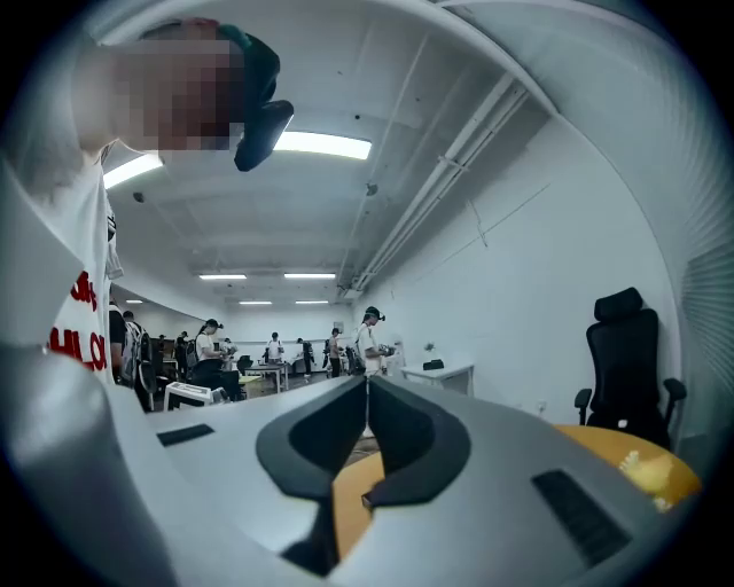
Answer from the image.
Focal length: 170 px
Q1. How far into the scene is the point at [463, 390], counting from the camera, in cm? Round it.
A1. 187 cm

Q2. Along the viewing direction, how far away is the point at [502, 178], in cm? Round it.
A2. 134 cm

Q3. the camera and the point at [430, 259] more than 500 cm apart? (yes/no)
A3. no

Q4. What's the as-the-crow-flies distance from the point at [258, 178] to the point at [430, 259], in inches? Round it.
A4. 124 in

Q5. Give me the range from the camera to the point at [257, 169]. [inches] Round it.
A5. 84 in

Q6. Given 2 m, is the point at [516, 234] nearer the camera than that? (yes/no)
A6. yes

